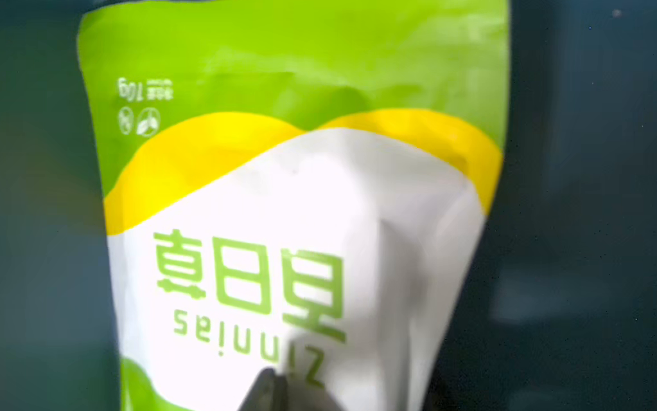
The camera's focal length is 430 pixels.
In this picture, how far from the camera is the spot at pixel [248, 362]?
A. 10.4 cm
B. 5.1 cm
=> A. 10.4 cm
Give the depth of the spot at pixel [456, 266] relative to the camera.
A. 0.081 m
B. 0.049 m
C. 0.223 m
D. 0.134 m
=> A. 0.081 m
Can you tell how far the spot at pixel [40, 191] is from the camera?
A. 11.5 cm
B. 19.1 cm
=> A. 11.5 cm
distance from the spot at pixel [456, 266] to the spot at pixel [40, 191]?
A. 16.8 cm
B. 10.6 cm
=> B. 10.6 cm
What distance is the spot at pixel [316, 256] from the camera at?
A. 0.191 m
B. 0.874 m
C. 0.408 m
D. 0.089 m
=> D. 0.089 m
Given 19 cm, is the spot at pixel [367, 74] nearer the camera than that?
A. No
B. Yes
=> B. Yes
